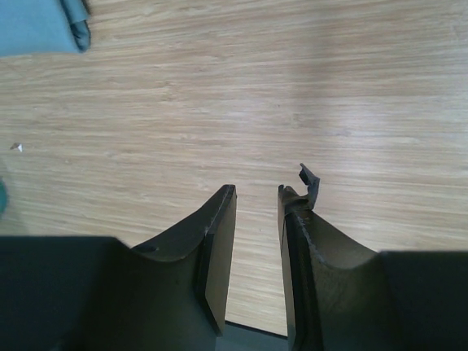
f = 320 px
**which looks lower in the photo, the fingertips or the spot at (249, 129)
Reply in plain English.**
In the photo, the fingertips appear lower than the spot at (249, 129).

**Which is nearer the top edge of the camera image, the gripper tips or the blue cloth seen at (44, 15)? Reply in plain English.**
The blue cloth seen at (44, 15) is nearer the top of the camera image than the gripper tips.

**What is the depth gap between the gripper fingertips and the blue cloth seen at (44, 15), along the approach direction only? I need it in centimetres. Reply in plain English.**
Something like 15.8 centimeters.

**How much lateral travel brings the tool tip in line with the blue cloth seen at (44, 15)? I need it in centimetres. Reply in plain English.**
Estimate: 16.7 centimeters left.

